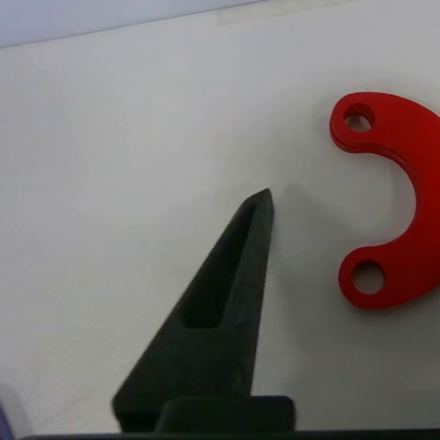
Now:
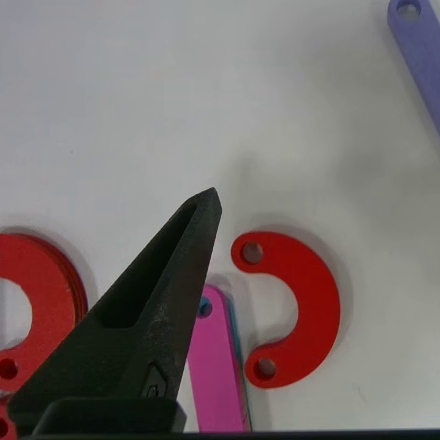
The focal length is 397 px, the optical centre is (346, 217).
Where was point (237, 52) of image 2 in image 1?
out of view
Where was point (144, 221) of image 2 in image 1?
out of view
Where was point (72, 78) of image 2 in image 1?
out of view
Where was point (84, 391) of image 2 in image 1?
on the gripper
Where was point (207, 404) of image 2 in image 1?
out of view
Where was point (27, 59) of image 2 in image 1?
out of view
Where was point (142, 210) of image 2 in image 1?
out of view
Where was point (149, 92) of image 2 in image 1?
out of view
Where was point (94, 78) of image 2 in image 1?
out of view
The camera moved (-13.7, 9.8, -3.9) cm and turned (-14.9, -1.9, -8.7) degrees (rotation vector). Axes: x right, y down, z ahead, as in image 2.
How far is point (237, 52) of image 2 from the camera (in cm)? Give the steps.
Same point in image 1: out of view, so can't triangulate
Depth by eye ≈ 17.5 cm
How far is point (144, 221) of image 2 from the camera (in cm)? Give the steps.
Same point in image 1: out of view, so can't triangulate
Depth by eye ≈ 17.8 cm
